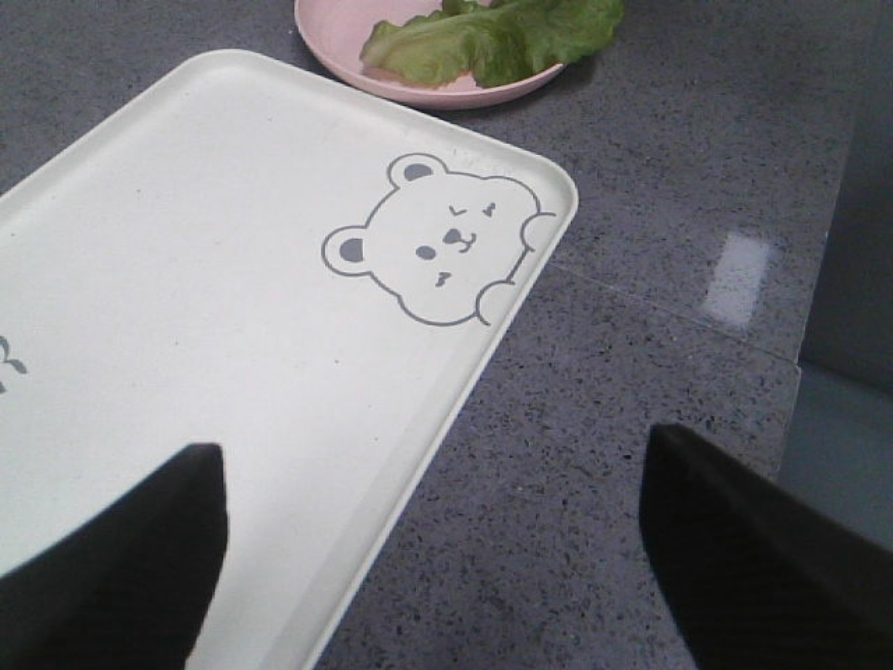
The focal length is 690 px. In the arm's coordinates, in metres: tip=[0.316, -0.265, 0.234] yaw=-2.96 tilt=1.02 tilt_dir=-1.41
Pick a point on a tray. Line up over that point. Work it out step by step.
Tray: at (276, 265)
Going straight down, the gripper lands at: (408, 661)
Offset right in the image ≈ -0.070 m
Offset up in the image ≈ 0.184 m
Image right, in the arm's axes = (cos(yaw), sin(yaw)) = (cos(-2.96), sin(-2.96)) = (-0.984, -0.181)
Image up, in the arm's axes = (-sin(yaw), cos(yaw)) = (0.181, -0.984)
Move = offset right × image right + offset up × image up = -0.070 × (-0.984, -0.181) + 0.184 × (0.181, -0.984) = (0.102, -0.168) m
New position = tip + move = (0.316, -0.265) + (0.102, -0.168) = (0.418, -0.433) m
Distance to move = √(0.102² + (-0.168)²) = 0.197 m
Already lined up (within 0.02 m)? 0.197 ≥ 0.02, so no
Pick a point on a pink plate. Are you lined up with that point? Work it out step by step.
Pink plate: at (332, 27)
Going straight down, the gripper lands at: (408, 661)
Offset right in the image ≈ -0.056 m
Offset up in the image ≈ 0.391 m
Image right, in the arm's axes = (cos(yaw), sin(yaw)) = (cos(-2.96), sin(-2.96)) = (-0.984, -0.181)
Image up, in the arm's axes = (-sin(yaw), cos(yaw)) = (0.181, -0.984)
Move = offset right × image right + offset up × image up = -0.056 × (-0.984, -0.181) + 0.391 × (0.181, -0.984) = (0.126, -0.375) m
New position = tip + move = (0.316, -0.265) + (0.126, -0.375) = (0.442, -0.640) m
Distance to move = √(0.126² + (-0.375)²) = 0.396 m
Lined up (within 0.02 m)? 0.396 ≥ 0.02, so no
